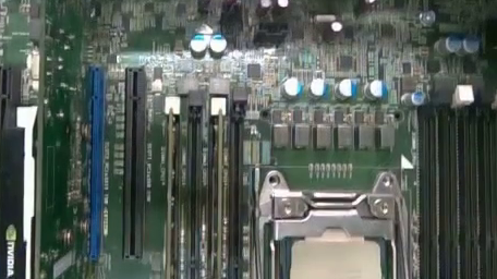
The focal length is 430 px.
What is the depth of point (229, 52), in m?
0.214
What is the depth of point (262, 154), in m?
0.212
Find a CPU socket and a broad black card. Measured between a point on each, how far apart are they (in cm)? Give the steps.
CPU socket: pixel (334, 277), depth ≈ 20.3 cm
Broad black card: pixel (15, 238), depth ≈ 14.0 cm
Offset in the image plane ≈ 12.7 cm
Depth offset = 20.3 − 14.0 = 6.3 cm
Total distance = √(offset in the image plane² + depth offset²) = √(12.7² + 6.3²) = 14.2 cm
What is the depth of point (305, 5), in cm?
21.6
